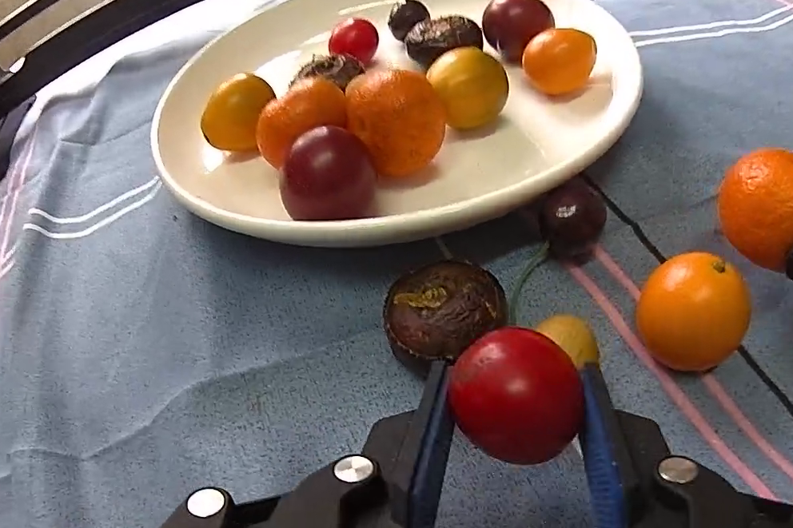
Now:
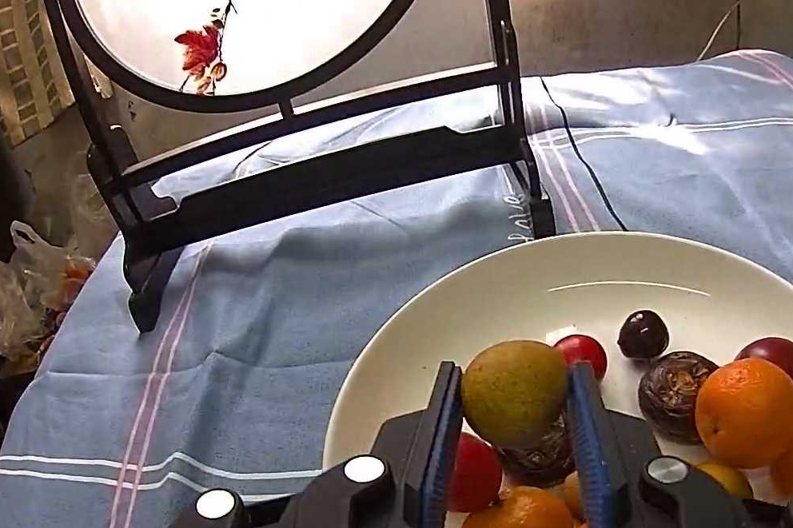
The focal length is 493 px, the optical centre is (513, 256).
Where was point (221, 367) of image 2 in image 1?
[65, 149]
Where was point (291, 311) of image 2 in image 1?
[122, 104]
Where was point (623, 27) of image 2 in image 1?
out of view
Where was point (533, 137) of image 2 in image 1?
out of view
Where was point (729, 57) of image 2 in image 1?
out of view
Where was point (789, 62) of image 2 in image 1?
out of view
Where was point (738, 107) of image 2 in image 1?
out of view
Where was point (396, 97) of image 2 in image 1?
out of view
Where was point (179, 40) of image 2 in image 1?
out of view
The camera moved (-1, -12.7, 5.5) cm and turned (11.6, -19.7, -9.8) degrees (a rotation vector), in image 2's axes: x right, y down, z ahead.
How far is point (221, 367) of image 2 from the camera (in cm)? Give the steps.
Same point in image 1: (65, 149)
Lens distortion: too large to triangulate
Depth: about 26.3 cm
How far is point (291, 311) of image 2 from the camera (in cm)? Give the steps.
Same point in image 1: (122, 104)
Lens distortion: too large to triangulate
Depth: about 31.5 cm
